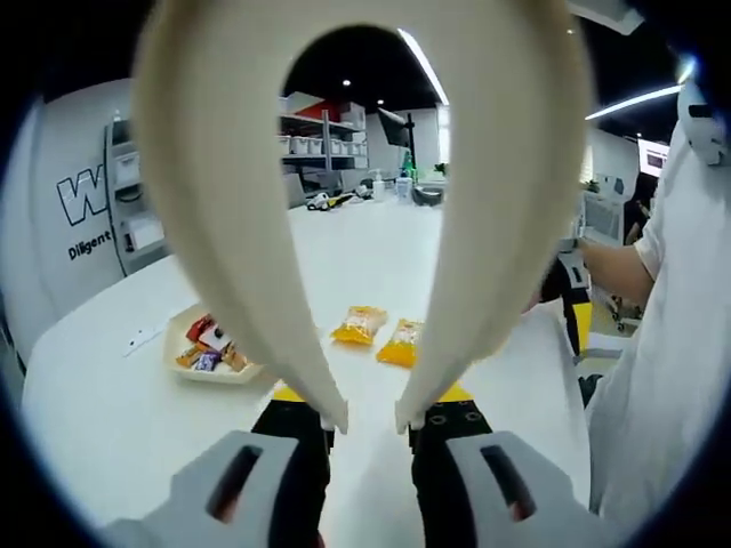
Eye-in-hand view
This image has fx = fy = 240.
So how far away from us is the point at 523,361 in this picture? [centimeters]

21.0 cm

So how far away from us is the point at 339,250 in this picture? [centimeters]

57.5 cm

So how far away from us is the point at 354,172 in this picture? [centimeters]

314.5 cm

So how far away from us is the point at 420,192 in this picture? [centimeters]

111.6 cm

